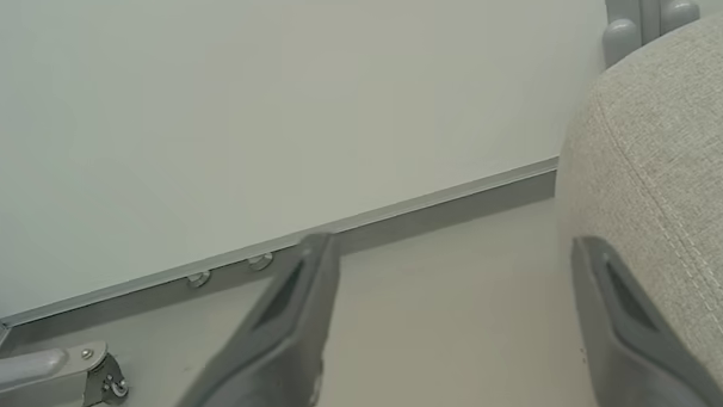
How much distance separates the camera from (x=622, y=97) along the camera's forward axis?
0.353m

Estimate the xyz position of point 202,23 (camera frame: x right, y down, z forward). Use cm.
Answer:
(-16.6, -19.0, 63.9)

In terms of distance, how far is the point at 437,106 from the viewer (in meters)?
0.691

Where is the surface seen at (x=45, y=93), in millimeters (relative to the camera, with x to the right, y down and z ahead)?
(-352, -123, 695)

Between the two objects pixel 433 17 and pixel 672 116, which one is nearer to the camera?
pixel 672 116

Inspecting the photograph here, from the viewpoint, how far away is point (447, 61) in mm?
655

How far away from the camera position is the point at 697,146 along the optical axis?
0.281m

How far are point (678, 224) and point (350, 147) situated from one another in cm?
49.8

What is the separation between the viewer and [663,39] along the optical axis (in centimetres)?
37.5

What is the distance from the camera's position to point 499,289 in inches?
27.57

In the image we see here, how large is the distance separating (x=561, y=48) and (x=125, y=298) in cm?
77.0

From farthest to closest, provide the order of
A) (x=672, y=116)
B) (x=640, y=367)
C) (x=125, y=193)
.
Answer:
(x=125, y=193)
(x=672, y=116)
(x=640, y=367)

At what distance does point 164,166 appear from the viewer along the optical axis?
0.751 metres

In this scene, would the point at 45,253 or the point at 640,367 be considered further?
the point at 45,253

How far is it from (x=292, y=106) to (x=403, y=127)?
0.132 metres

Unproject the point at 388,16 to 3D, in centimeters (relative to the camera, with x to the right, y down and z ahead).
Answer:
(2.9, -20.0, 62.6)

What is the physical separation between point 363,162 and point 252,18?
21.5 cm

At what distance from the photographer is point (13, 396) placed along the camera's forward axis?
91.0 centimetres

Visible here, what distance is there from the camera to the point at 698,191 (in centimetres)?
26.5

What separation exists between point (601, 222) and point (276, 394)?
0.287 m

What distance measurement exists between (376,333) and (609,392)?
0.658 metres

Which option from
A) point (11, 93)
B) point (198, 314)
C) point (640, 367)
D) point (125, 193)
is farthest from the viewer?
point (198, 314)

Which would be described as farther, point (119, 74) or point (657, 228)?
point (119, 74)
